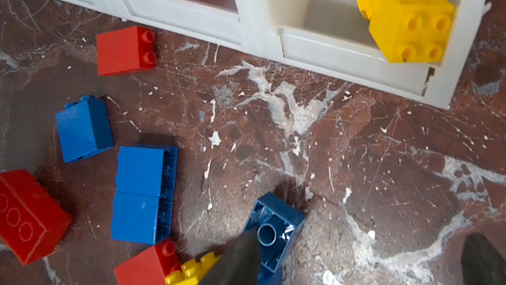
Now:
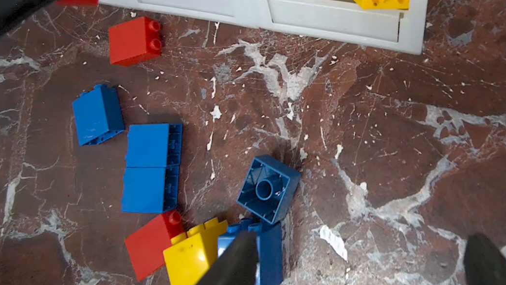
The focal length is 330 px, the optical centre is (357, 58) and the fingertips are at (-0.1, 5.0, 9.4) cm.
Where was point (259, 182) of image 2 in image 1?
[262, 226]
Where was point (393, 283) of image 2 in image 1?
out of view
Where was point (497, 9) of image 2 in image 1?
out of view
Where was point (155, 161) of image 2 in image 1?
[148, 189]
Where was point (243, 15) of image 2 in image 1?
[251, 45]
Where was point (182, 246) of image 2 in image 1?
out of view
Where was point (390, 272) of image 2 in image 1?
out of view
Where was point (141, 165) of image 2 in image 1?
[133, 191]
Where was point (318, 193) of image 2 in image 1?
[323, 236]
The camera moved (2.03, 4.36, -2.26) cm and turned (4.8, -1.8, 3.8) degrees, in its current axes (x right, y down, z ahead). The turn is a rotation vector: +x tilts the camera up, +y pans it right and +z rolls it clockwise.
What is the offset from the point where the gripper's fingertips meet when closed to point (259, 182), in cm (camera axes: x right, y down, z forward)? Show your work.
Match in image 1: (262, 226)
Lens distortion: small
Corrected for the turn = (262, 226) rotated by (-4.8, 1.8, -3.8) degrees = (281, 267)
Disparity in y = 267 - 182 = 85 px
Pixels from centre = 267 - 58 = 209 px
Depth = (focal length · move down - pixels from centre · move ahead) / disparity = (330 · 4.36 - 209 · (-2.26)) / 85 = (1438.8 - (-472.34)) / 85 = 1911.14 / 85 = 22.5 cm
Right of the camera ≈ -6.6 cm
Down from the camera ≈ 7.9 cm
From the fingertips = (right, down, depth) - fingertips = (-6.6, 7.9, 22.5) - (-0.1, 5.0, 9.4) = (-6.5, 2.9, 13.1) cm
Is that point where the fingertips would close? no
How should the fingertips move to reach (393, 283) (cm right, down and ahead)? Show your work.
Match in image 1: out of view, so can't triangulate
Depth by eye ≈ 22.2 cm
Right of the camera ≈ 2.5 cm
Down from the camera ≈ 14.2 cm
From the fingertips = (right, down, depth) - fingertips = (2.5, 14.2, 22.2) - (-0.1, 5.0, 9.4) = (2.6, 9.2, 12.8) cm
Is that point where the fingertips would close? no
